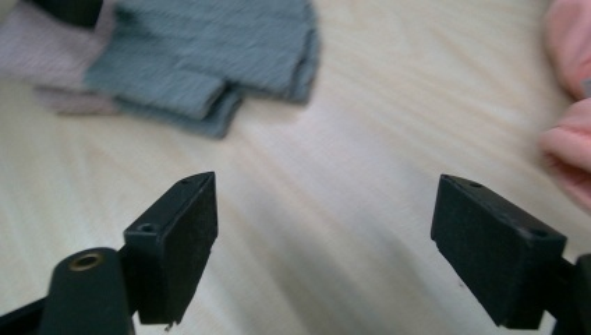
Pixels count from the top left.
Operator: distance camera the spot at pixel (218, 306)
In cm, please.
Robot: It's 12.0 cm away.
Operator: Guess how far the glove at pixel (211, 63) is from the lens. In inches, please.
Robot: The depth is 6.3 in.
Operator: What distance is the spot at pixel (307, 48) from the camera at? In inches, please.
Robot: About 6.7 in.
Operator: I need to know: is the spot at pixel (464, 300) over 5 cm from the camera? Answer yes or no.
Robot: yes
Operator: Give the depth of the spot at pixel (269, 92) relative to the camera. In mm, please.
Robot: About 156 mm from the camera.
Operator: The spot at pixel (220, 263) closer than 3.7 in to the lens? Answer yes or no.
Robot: no
